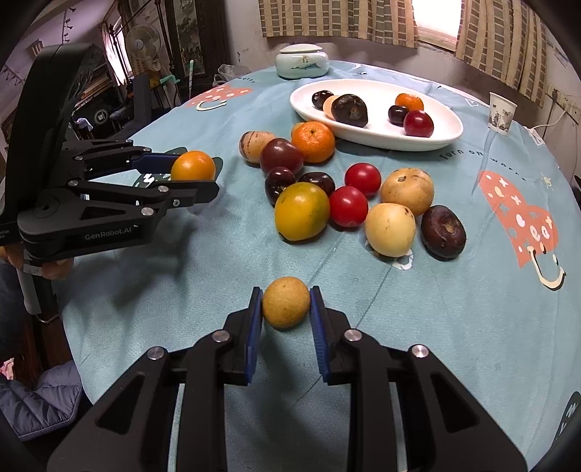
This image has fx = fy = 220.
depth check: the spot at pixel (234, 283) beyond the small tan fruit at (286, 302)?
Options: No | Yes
Yes
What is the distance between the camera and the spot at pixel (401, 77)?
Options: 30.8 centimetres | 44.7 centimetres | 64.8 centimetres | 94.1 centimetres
44.7 centimetres
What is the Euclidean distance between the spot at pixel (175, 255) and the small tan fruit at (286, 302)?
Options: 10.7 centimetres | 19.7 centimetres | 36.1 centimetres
10.7 centimetres
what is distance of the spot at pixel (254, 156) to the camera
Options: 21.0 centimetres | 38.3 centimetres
21.0 centimetres
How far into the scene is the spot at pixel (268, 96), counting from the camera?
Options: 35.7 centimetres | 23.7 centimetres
35.7 centimetres
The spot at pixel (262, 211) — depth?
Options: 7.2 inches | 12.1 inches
7.2 inches
